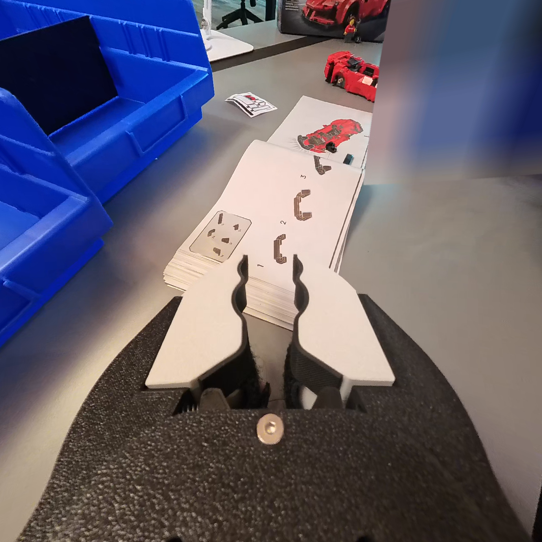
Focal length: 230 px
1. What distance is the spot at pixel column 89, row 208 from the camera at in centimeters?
14.4 centimetres
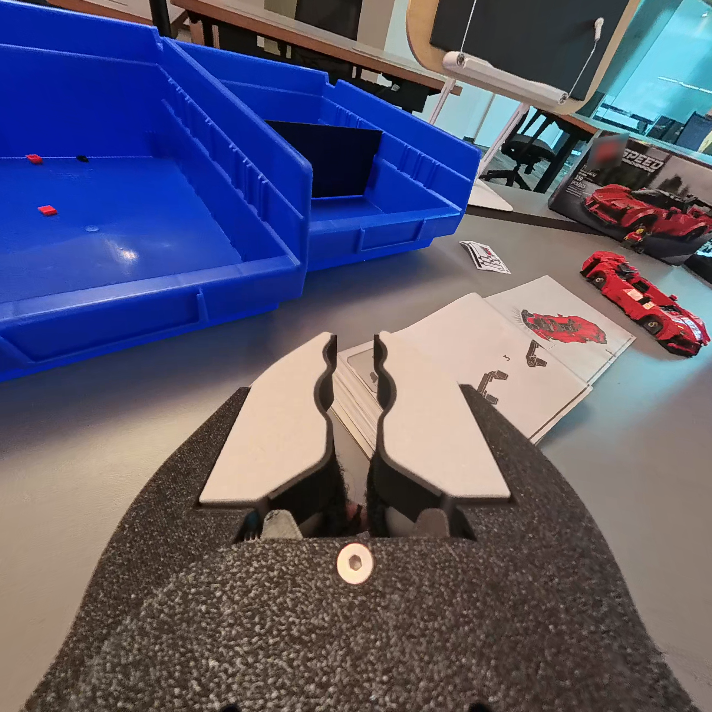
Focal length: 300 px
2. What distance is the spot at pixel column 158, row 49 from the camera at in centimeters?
27.3 centimetres
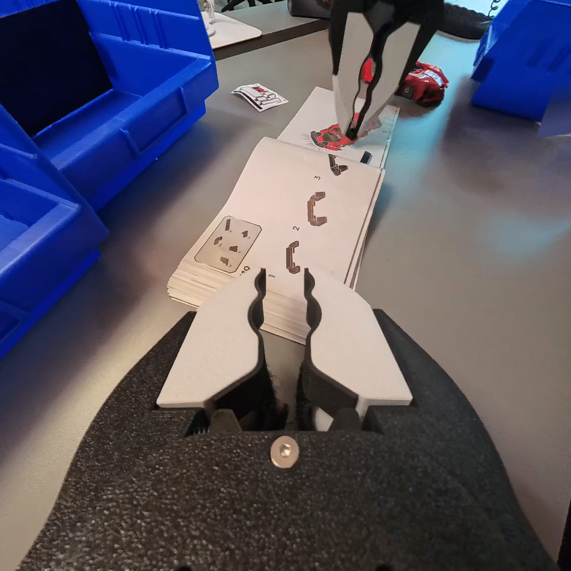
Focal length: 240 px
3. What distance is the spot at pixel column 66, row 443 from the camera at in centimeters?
12.7 centimetres
